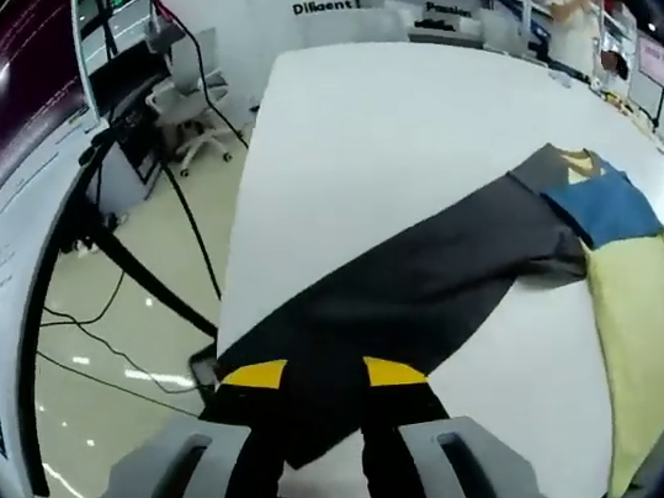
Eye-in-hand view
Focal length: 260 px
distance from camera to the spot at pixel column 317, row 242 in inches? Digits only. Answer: 8.0
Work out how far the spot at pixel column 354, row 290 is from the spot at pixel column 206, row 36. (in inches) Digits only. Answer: 79.4
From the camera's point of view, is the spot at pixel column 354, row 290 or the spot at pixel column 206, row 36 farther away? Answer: spot at pixel column 206, row 36
